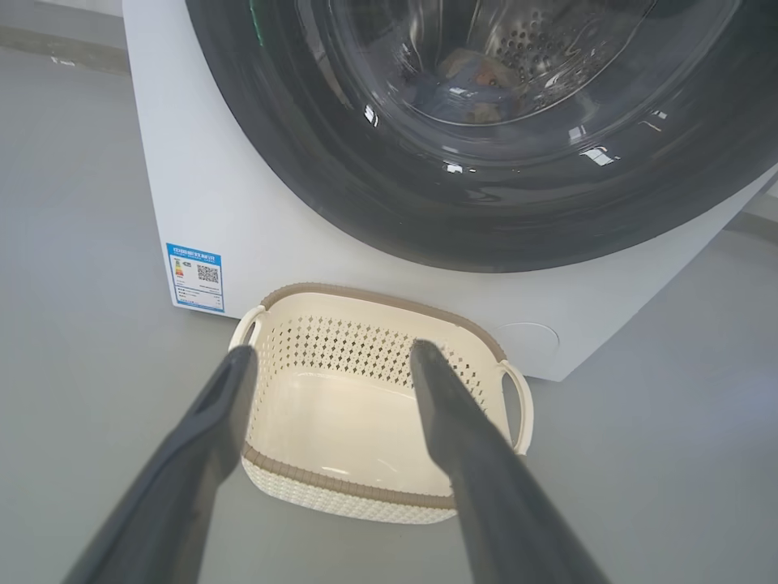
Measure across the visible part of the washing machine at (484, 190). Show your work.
Physical span ~ 57.9 cm
Opposite edges: (151, 190), (758, 190)
Span in the image = 758 - 151 = 607 px
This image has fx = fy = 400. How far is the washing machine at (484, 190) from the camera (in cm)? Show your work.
Distance = focal length * physical span / span in the image = 400 * 57.9 / 607 = 38.2 cm
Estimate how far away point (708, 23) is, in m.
0.274
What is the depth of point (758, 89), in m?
0.264
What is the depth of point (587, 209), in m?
0.326
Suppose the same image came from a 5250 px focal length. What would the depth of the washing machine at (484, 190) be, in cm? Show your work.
Distance = focal length * physical span / span in the image = 5250 * 57.9 / 607 = 500.8 cm
